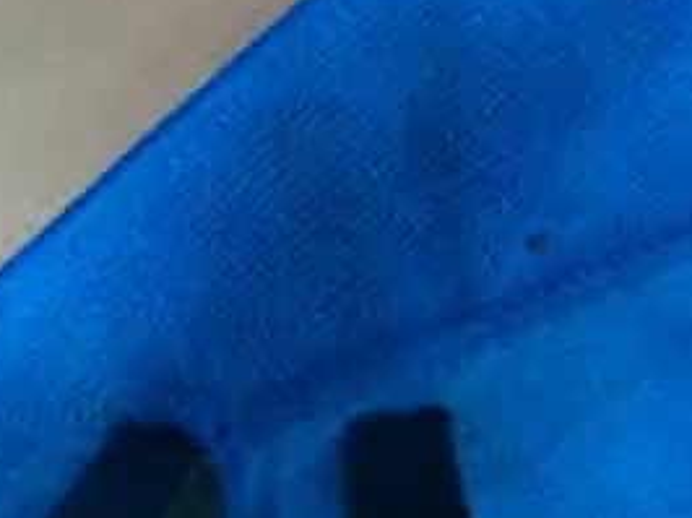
Q1. Give an estimate of the distance between the surface at (524, 61) and the surface at (227, 321).
A: 295mm
B: 28mm
C: 62mm
D: 135mm
A1. C: 62mm

Q2. Please report the distance between the lens and the surface at (146, 298).
A: 82mm
B: 160mm
A2. B: 160mm

Q3. How far is the surface at (50, 501) to the surface at (146, 298)?
A: 25mm
B: 38mm
C: 87mm
D: 57mm
A3. B: 38mm

Q4. Quick check: how far is the surface at (539, 170) from the surface at (560, 501)?
A: 57mm
B: 119mm
C: 516mm
D: 248mm
A4. A: 57mm

Q5. I need to know: is the surface at (50, 501) over 400mm from the camera?
A: No
B: Yes
A5. A: No

Q6. Guess how far the surface at (227, 321) is from the lens.
A: 319mm
B: 162mm
A6. B: 162mm

Q7. What distance is the surface at (539, 170) from the camera at?
A: 77mm
B: 326mm
C: 159mm
A7. C: 159mm

